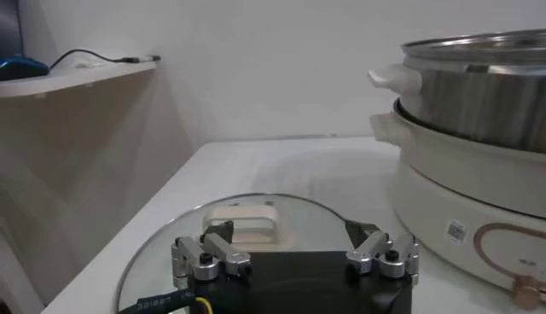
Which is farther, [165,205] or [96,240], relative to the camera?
[96,240]

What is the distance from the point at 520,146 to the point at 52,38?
91.6cm

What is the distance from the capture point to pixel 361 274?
0.15m

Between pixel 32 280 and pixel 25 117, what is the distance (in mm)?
659

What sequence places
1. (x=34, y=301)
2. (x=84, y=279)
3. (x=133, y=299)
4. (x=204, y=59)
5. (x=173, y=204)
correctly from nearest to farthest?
(x=133, y=299) → (x=84, y=279) → (x=173, y=204) → (x=204, y=59) → (x=34, y=301)

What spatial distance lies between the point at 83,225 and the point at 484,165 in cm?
105.9

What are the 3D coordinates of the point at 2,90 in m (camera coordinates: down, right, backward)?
(-0.093, -0.367, -0.374)

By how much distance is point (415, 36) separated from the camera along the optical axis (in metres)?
0.59

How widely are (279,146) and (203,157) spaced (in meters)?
0.18

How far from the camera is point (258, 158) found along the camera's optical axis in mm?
611

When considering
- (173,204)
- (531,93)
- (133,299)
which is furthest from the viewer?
(173,204)

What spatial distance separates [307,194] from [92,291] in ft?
1.02

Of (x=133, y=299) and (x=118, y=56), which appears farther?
(x=118, y=56)

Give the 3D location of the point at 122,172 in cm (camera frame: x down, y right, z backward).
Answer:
(3.8, -44.1, -80.1)

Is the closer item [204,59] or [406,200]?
[406,200]

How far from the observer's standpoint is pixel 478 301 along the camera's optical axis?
0.865 feet

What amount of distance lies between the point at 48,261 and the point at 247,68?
3.251 ft

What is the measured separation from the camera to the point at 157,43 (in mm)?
656

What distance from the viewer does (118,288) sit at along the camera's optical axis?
0.31 meters

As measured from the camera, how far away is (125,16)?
2.101ft

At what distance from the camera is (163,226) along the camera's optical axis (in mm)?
408

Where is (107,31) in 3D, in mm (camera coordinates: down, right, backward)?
(-304, -400, -658)

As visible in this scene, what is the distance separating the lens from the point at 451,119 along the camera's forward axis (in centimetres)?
25.2
